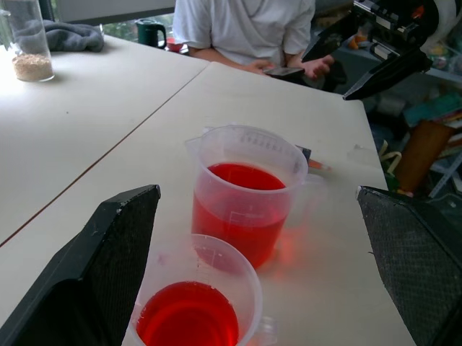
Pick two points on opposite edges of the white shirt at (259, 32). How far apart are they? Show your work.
Physical size ≈ 45.6 cm
Edge pixels: (174, 32), (309, 32)
Size in the image = 309 - 174 = 135 px
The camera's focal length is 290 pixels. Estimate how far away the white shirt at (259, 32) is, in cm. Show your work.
Depth = focal length × physical size / size in the image = 290 × 45.6 / 135 = 98.0 cm
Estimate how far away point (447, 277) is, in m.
0.060
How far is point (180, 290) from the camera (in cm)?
19.4
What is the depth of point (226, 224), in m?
0.225
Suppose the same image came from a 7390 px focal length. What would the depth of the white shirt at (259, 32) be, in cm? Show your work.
Depth = focal length × physical size / size in the image = 7390 × 45.6 / 135 = 2496.2 cm
